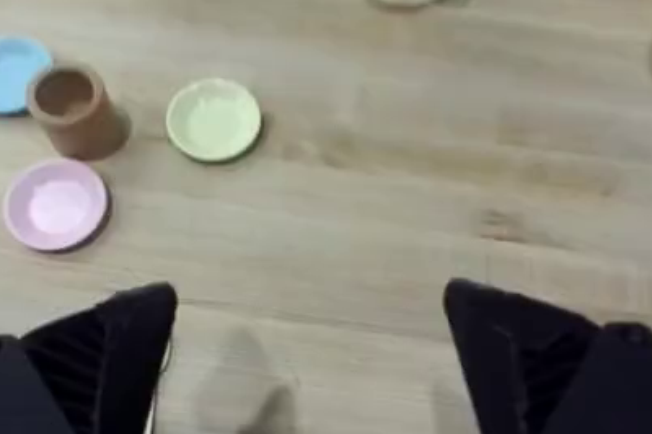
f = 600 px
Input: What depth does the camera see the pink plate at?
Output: The camera is separated from the pink plate by 18.8 in.
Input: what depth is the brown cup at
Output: Relative to the camera, the brown cup sits at a depth of 19.4 in.
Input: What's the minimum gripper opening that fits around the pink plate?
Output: The width of the pink plate is 3.3 in.
